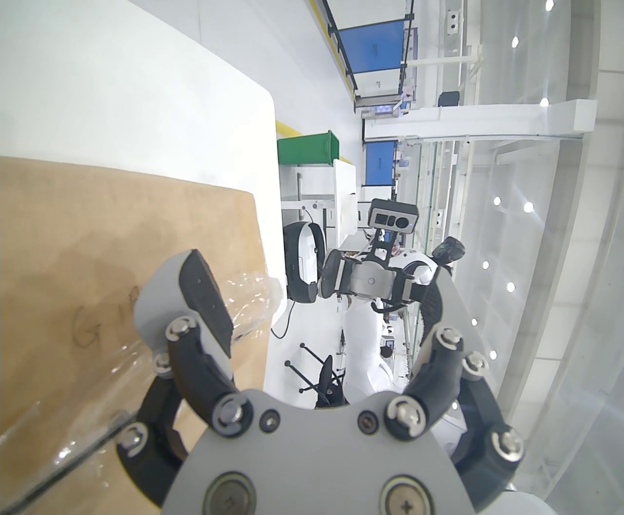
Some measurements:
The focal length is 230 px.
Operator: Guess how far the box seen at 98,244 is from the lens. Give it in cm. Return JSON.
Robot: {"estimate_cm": 10.0}
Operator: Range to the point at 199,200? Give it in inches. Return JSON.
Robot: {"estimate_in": 6.2}
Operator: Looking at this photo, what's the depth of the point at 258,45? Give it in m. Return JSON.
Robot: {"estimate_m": 1.595}
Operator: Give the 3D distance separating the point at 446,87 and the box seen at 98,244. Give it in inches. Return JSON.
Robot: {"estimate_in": 262.3}
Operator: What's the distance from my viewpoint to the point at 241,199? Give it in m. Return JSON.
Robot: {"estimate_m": 0.203}
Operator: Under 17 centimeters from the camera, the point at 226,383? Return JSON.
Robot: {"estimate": true}
